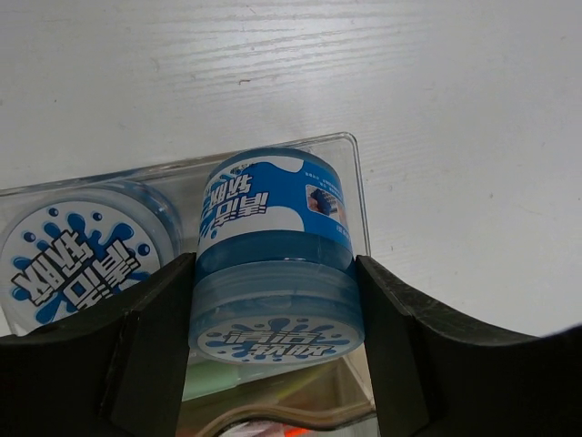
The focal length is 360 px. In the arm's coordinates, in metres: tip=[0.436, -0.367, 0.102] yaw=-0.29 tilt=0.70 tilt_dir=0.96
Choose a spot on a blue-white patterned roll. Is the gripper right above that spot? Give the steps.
Blue-white patterned roll: at (273, 264)
Spot straight below the gripper: (279, 262)
Error right in the picture ≈ -0.010 m
Error up in the picture ≈ 0.012 m
Picture right, in the arm's axes = (cos(yaw), sin(yaw)) = (cos(-0.29), sin(-0.29)) = (0.958, -0.286)
Picture up, in the arm's axes = (-sin(yaw), cos(yaw)) = (0.286, 0.958)
Move = error right · picture right + error up · picture up = -0.010 · (0.958, -0.286) + 0.012 · (0.286, 0.958) = (-0.006, 0.014) m
Goal = tip + move = (0.436, -0.367) + (-0.006, 0.014) = (0.430, -0.353) m
Length of the move = √((-0.006)² + 0.014²) = 0.015 m
Lined up (within 0.02 m)? 0.015 < 0.02, so yes
